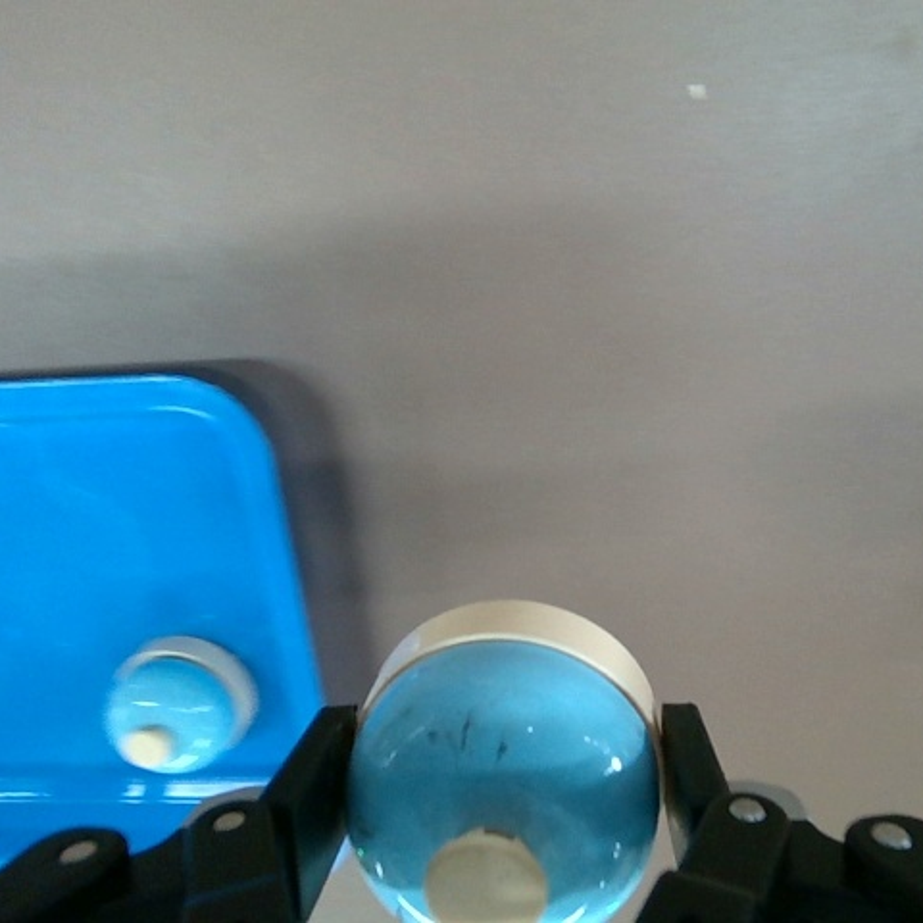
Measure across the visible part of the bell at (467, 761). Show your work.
Actual size ≈ 5.6 cm
Edges: (352, 761), (660, 761)
Apparent size = 660 − 352 = 308 px
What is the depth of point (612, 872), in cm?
12.7
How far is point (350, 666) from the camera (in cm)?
36.1
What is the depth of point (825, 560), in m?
0.324
